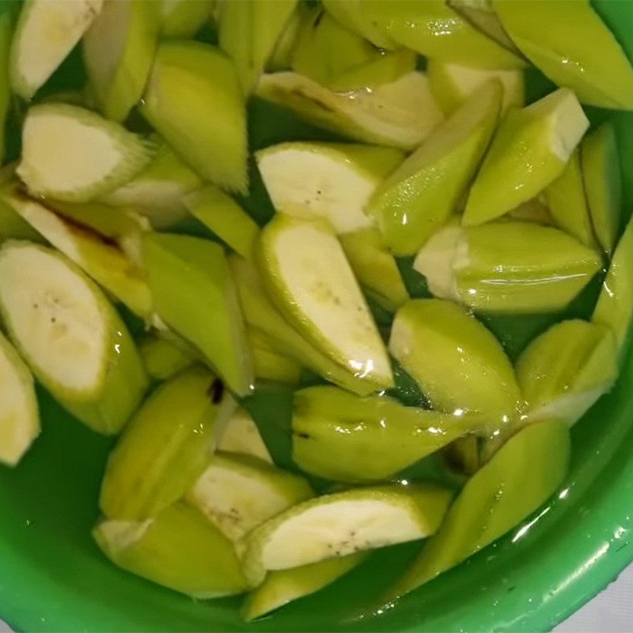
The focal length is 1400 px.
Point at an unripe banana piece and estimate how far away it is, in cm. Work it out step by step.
Pixel: (343, 526)
Opposite edges: (244, 555), (449, 498)
Apparent span = sqrt((449 - 244)**2 + (555 - 498)**2) = 213 px
Real span ~ 6.7 cm
Distance = focal length * real span / apparent span = 1400 * 6.7 / 213 = 44.0 cm
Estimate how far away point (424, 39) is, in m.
0.468
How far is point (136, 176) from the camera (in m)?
0.474
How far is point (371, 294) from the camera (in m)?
0.476
